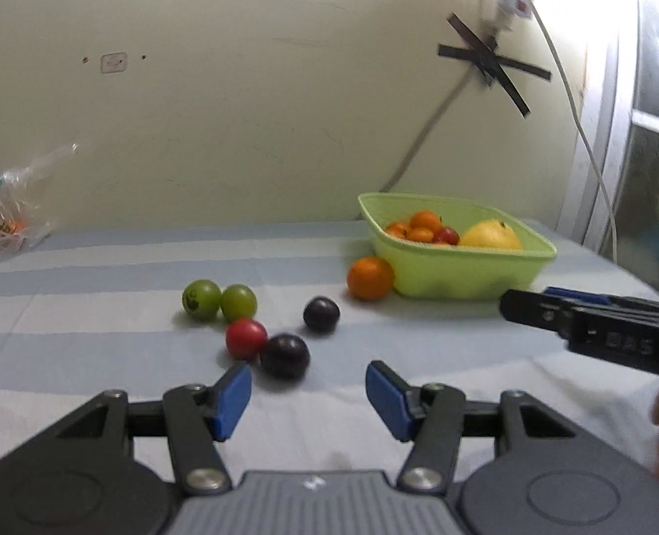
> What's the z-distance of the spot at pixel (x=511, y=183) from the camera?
56.0 centimeters.
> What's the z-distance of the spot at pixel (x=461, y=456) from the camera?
16.3 centimeters.
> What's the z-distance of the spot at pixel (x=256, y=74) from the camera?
39.1 centimeters.
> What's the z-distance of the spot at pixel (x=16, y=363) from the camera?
18.0 centimeters.
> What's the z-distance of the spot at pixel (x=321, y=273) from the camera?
33.6 centimeters.
